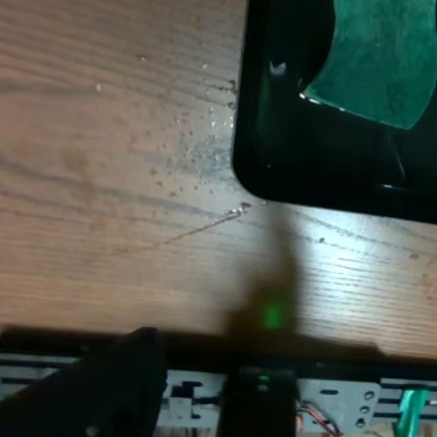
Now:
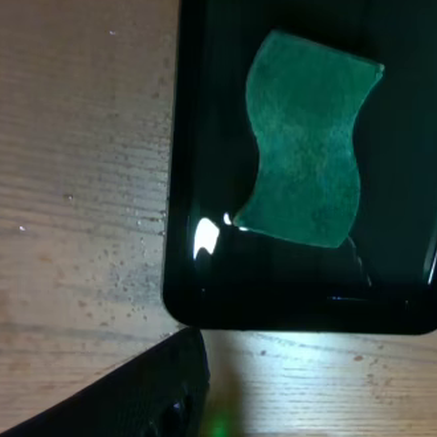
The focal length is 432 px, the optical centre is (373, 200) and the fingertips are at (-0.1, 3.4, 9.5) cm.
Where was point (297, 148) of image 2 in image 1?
[377, 11]
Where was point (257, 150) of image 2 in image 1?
[334, 14]
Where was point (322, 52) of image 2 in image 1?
out of view
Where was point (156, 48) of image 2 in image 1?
out of view
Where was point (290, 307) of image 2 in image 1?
[353, 191]
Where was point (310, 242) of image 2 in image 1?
[381, 120]
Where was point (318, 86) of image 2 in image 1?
out of view
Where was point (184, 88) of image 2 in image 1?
out of view
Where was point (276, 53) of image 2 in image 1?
out of view
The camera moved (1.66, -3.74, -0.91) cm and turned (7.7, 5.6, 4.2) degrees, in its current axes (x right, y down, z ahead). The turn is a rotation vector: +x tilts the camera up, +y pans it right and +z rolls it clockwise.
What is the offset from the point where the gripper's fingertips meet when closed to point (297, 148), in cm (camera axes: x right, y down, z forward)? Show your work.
Same point in image 1: (377, 11)
Lens distortion: small
With the camera's turn undone = (377, 11) rotated by (-7.7, -5.6, -4.2) degrees = (324, 78)
Shift in y = 78 - 148 = -70 px
Pixels from centre = 78 - 200 = -122 px
Depth = (focal length · move down - pixels from centre · move ahead) / shift = (432 · (-3.74) - (-122) · (-0.91)) / (-70) = (-1615.68 - 111.02) / (-70) = -1726.7 / (-70) = 24.7 cm
Right of the camera = (x - centre x) · depth / focal length = (297 - 373) · 24.7 / 432 = -4.3 cm
Down from the camera = (y - centre y) · depth / focal length = (148 - 200) · 24.7 / 432 = -3.0 cm
Offset = (right, down, depth) - fingertips = (-4.3, -3.0, 24.7) - (-0.1, 3.4, 9.5) = (-4.2, -6.4, 15.2) cm
If I closed now, would that point be between the fingertips? no
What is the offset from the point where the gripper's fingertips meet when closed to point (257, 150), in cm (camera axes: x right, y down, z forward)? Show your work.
Same point in image 1: (334, 14)
Lens distortion: small
With the camera's turn undone = (334, 14) rotated by (-7.7, -5.6, -4.2) degrees = (283, 82)
Shift in y = 82 - 150 = -68 px
Pixels from centre = 82 - 200 = -118 px
Depth = (focal length · move down - pixels from centre · move ahead) / shift = (432 · (-3.74) - (-118) · (-0.91)) / (-68) = (-1615.68 - 107.38) / (-68) = -1723.06 / (-68) = 25.3 cm
Right of the camera = (x - centre x) · depth / focal length = (257 - 373) · 25.3 / 432 = -6.8 cm
Down from the camera = (y - centre y) · depth / focal length = (150 - 200) · 25.3 / 432 = -2.9 cm
Offset = (right, down, depth) - fingertips = (-6.8, -2.9, 25.3) - (-0.1, 3.4, 9.5) = (-6.7, -6.3, 15.8) cm
If I closed now, would that point be between the fingertips? no
